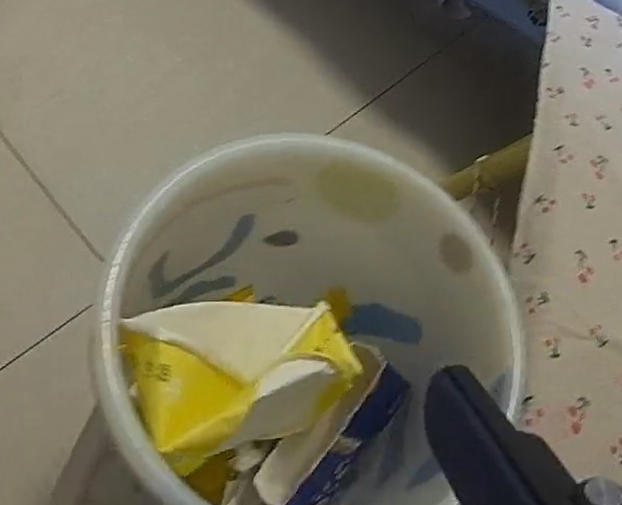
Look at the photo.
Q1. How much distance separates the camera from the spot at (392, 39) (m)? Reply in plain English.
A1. Close to 0.794 m.

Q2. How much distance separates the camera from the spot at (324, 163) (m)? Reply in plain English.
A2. Close to 0.278 m.

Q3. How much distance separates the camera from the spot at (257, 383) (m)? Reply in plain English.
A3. Close to 0.227 m.

